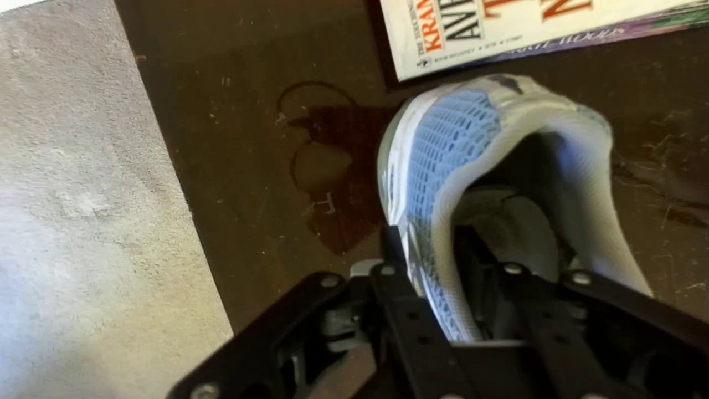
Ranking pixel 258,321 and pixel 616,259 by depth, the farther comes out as pixel 616,259.
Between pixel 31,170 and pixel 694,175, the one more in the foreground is pixel 694,175.
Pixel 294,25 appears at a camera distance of 22 cm.
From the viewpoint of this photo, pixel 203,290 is 121 cm away.
